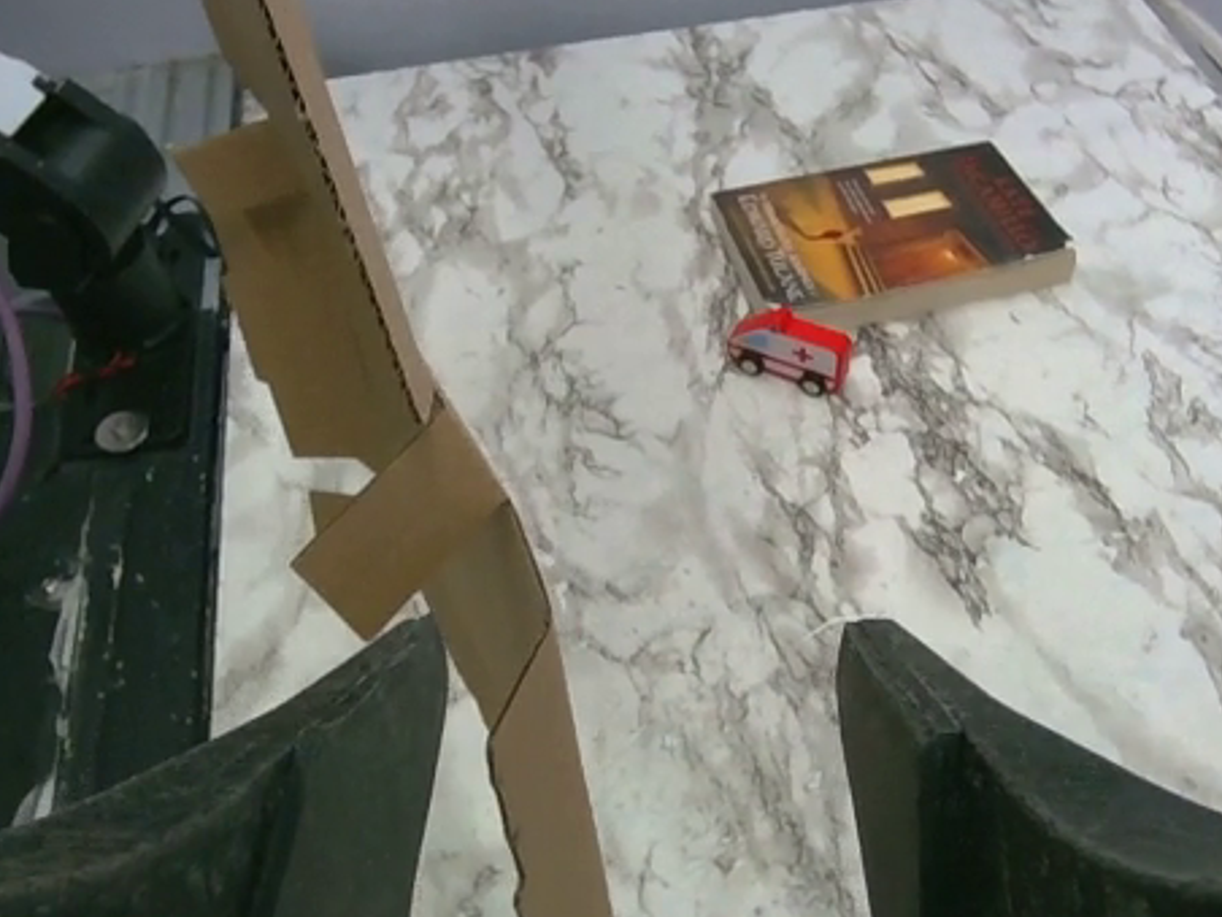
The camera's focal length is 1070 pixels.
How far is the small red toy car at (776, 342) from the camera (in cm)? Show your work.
Real span: about 6.9 cm
Opposite edges: (734, 329), (850, 367)
Apparent span = sqrt((850 - 734)^2 + (367 - 329)^2) = 122 px
Depth = focal length * real span / apparent span = 1070 * 6.9 / 122 = 60.5 cm
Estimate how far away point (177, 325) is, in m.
0.64
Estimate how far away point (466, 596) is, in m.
0.23
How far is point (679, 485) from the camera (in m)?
0.58
